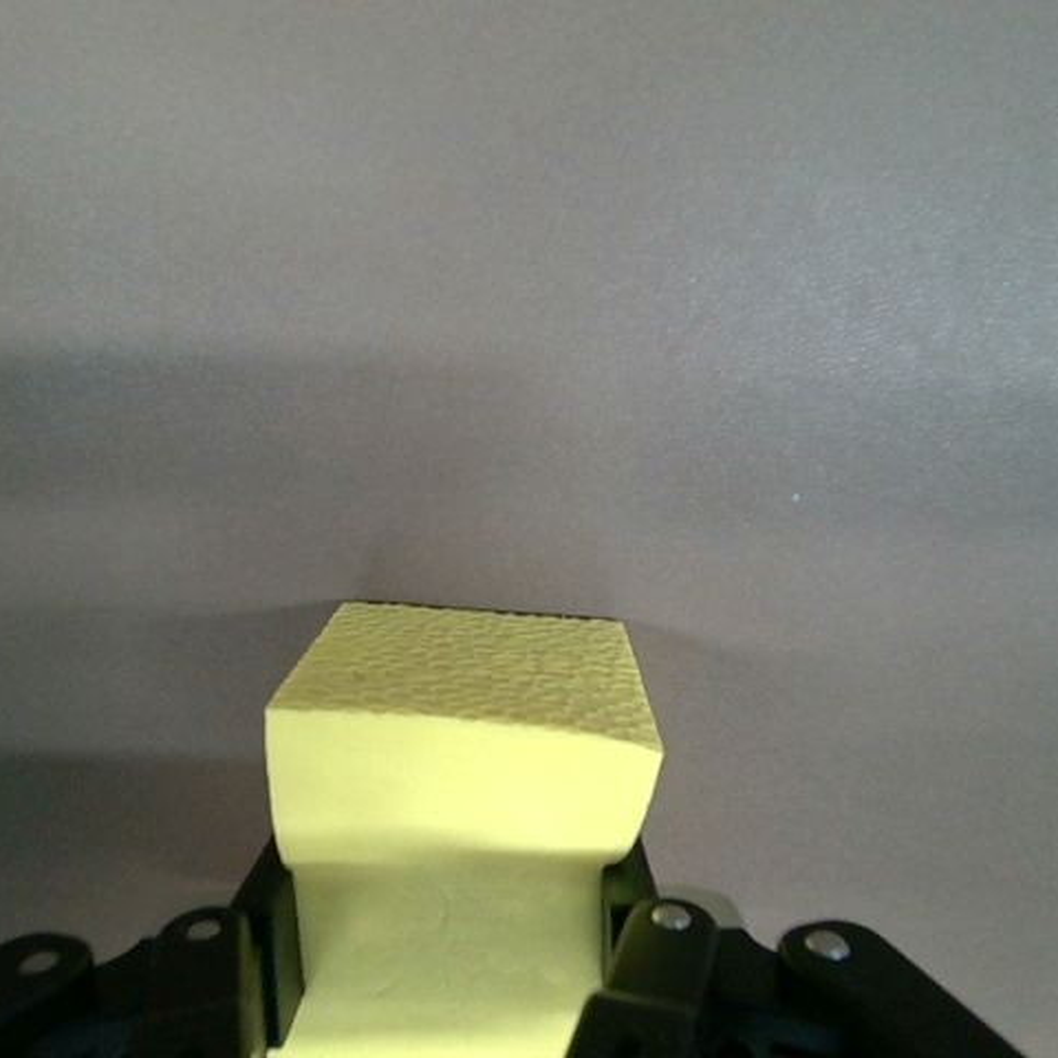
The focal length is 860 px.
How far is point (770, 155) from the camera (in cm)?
17.0
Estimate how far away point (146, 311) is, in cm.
17.6
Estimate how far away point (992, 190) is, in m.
0.17
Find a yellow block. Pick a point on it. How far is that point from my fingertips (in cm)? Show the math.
Where the fingertips would meet: pixel (458, 843), depth ≈ 16.4 cm
Yellow block: pixel (468, 754), depth ≈ 12.8 cm
Forward = object depth - fingertip depth = 12.8 - 16.4 = -3.6 cm
Right of the fingertips ≈ 0.4 cm
Down from the fingertips ≈ -2.6 cm
Total distance = √(forward² + right² + down²) = √((-3.6)² + 0.4² + (-2.6)²) = 4.5 cm
